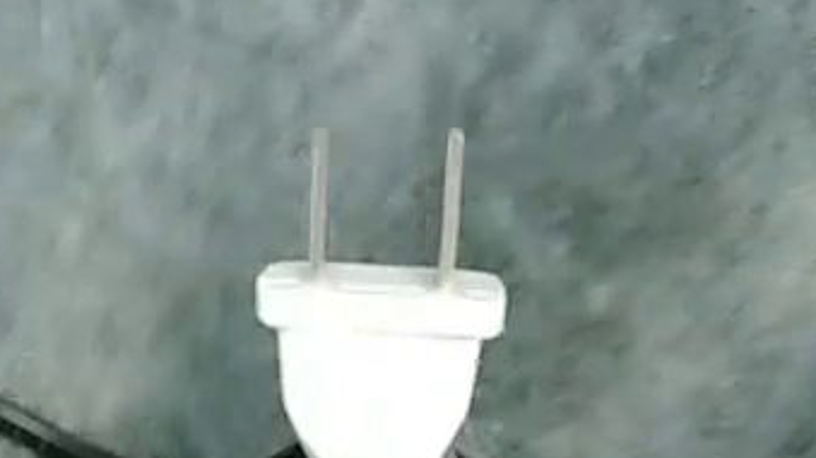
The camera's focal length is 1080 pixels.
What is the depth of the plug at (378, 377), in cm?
11.8
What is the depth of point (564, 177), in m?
0.161
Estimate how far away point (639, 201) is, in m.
0.162
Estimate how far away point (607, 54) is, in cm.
15.3
